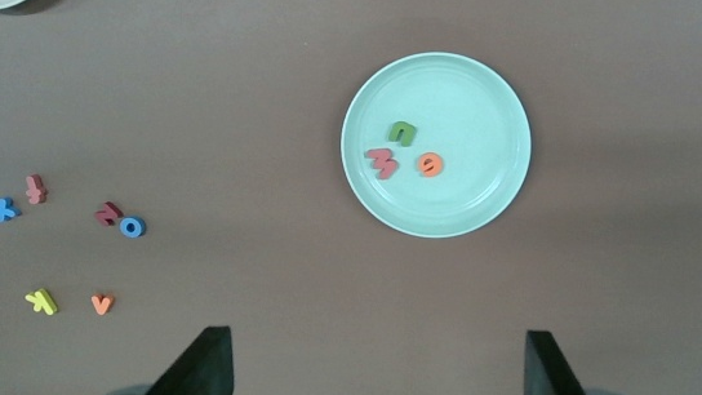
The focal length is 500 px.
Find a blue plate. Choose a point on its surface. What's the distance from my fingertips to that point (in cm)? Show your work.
Where the fingertips would meet: pixel (383, 341), depth ≈ 16.4 cm
Blue plate: pixel (466, 112), depth ≈ 53.2 cm
Forward = object depth - fingertip depth = 53.2 - 16.4 = 36.8 cm
Right of the fingertips ≈ 6.4 cm
Down from the fingertips ≈ -10.9 cm
Straight-line distance = sqrt(forward^2 + right^2 + down^2) = sqrt(36.8^2 + 6.4^2 + (-10.9)^2) = 38.9 cm
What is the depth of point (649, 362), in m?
0.59
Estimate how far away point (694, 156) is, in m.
0.54
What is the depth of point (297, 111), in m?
0.55
